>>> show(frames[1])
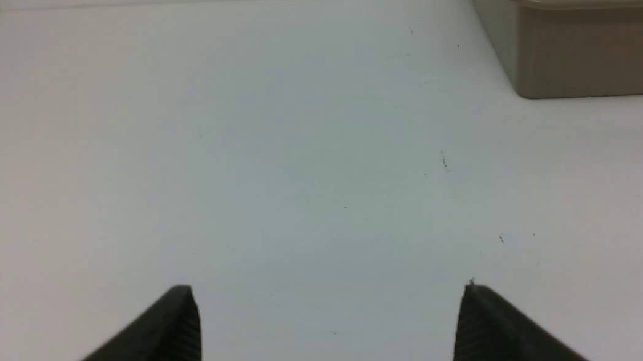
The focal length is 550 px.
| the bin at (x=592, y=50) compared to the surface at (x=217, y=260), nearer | the surface at (x=217, y=260) |
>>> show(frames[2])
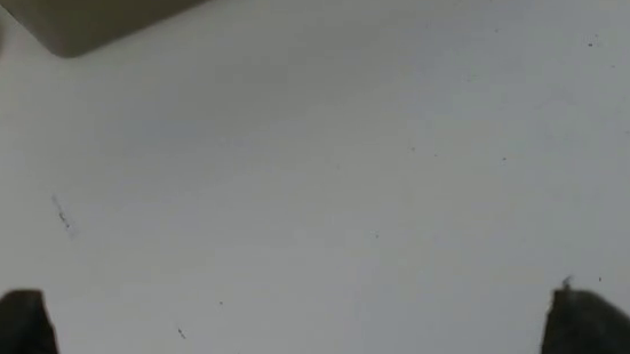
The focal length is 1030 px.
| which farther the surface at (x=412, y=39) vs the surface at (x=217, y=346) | the surface at (x=412, y=39) |
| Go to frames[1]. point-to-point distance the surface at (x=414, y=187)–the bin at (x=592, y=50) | 0.155 meters |
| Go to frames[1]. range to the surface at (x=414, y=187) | 0.353 meters |
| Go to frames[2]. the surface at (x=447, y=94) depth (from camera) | 0.451 meters |
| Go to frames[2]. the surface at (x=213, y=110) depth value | 0.446 meters |
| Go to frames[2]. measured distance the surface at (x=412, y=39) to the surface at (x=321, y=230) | 0.105 meters |
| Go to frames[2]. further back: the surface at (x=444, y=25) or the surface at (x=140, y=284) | the surface at (x=444, y=25) |
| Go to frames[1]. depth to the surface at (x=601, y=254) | 0.309 meters |
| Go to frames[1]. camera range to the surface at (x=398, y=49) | 0.486 meters |
